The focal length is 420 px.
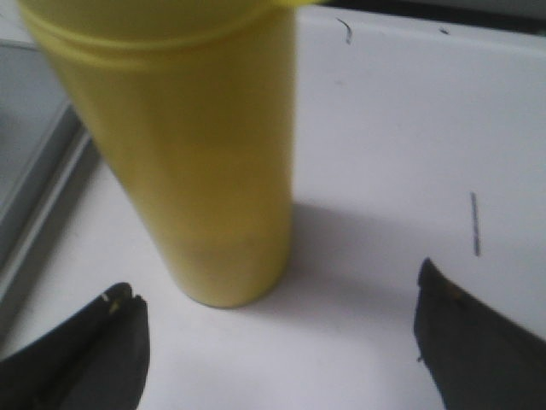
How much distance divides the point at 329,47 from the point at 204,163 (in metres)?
0.23

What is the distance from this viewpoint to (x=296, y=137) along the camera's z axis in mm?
259

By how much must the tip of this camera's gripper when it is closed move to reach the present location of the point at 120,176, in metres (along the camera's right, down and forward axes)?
(-0.046, -0.037, 0.004)

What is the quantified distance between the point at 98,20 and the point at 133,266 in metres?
0.16

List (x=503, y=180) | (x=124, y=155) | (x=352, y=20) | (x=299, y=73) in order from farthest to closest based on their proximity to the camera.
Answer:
1. (x=352, y=20)
2. (x=299, y=73)
3. (x=503, y=180)
4. (x=124, y=155)

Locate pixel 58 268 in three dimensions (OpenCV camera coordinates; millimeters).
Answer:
(-105, 36, 209)

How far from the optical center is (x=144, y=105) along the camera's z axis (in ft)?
0.29

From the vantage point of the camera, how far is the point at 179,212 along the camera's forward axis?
0.421 feet

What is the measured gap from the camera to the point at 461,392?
0.304ft

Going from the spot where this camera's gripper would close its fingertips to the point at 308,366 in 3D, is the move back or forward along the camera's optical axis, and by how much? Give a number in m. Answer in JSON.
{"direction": "forward", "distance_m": 0.068}

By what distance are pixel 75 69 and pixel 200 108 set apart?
0.03 m

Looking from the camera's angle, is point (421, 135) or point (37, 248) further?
point (421, 135)

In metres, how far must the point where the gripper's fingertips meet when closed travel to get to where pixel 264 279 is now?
0.07

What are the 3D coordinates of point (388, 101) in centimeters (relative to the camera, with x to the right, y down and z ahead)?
(7.7, -6.1, 27.6)

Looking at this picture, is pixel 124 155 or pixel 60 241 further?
pixel 60 241

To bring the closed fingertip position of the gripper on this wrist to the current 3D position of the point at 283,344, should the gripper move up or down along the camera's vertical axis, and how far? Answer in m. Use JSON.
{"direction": "down", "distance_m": 0.035}

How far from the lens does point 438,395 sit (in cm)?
17.9

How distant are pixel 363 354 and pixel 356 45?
0.707ft

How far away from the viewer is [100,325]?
90mm

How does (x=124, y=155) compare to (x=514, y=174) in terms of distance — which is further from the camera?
(x=514, y=174)

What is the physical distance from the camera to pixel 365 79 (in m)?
0.29

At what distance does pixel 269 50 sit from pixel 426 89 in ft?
0.69

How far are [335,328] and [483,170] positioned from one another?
0.13 m

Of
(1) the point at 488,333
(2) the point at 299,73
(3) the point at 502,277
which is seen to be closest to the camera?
(1) the point at 488,333

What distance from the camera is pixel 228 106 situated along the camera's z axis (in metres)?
0.10

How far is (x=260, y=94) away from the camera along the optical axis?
0.346 feet

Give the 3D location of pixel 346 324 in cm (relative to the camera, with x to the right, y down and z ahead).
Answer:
(3.5, 6.0, 19.5)
